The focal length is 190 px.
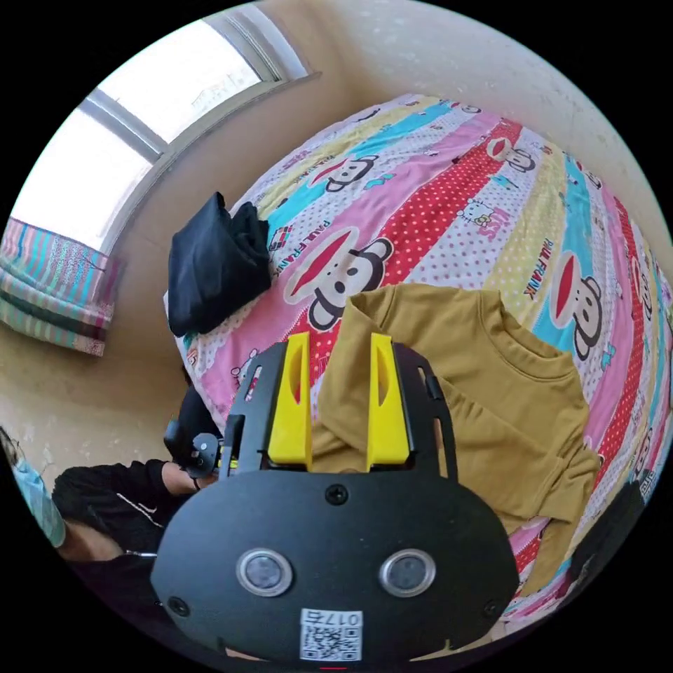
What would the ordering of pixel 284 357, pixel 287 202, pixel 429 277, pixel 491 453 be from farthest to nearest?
pixel 287 202, pixel 429 277, pixel 491 453, pixel 284 357

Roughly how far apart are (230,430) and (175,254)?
2.053 ft

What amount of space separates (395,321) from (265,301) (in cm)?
26.9

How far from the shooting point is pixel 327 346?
0.32 metres

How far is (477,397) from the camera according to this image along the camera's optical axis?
0.23 meters

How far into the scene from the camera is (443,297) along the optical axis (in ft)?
0.86

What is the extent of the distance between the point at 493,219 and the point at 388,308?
1.017ft

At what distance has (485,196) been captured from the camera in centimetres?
28.4

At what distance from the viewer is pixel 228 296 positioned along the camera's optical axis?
364 mm

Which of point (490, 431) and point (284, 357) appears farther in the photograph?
point (490, 431)

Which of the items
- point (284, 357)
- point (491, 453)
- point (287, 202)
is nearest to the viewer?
point (284, 357)

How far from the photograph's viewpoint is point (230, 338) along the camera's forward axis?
39.3 centimetres

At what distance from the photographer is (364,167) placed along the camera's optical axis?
412 mm

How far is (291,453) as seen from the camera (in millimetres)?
60

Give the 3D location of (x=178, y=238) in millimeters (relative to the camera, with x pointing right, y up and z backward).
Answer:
(-490, 326, -437)

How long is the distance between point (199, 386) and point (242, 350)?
0.15 metres

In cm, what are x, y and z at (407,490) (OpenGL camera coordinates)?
(2.0, -4.1, -4.4)

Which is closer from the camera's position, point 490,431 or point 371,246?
point 490,431

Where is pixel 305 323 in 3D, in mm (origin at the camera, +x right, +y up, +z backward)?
(-55, 36, -346)

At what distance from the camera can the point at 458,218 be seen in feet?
0.97

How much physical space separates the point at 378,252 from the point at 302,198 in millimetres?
312

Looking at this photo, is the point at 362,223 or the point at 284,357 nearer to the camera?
the point at 284,357

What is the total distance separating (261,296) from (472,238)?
43.9 centimetres
